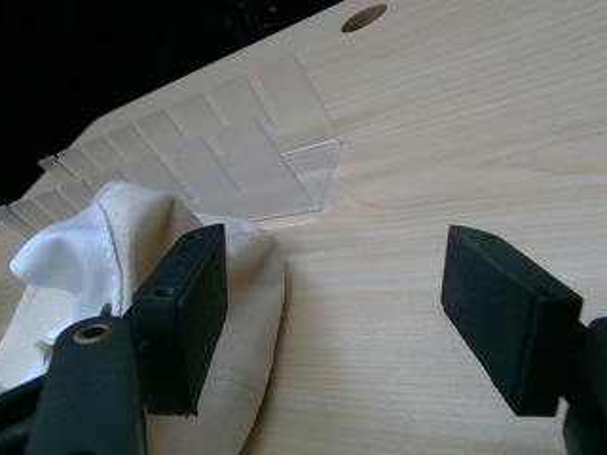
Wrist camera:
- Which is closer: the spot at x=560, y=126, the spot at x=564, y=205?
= spot at x=564, y=205
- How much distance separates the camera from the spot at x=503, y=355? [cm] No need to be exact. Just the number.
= 8
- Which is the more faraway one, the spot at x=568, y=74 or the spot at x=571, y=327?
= spot at x=568, y=74
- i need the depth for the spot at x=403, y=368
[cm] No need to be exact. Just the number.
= 15
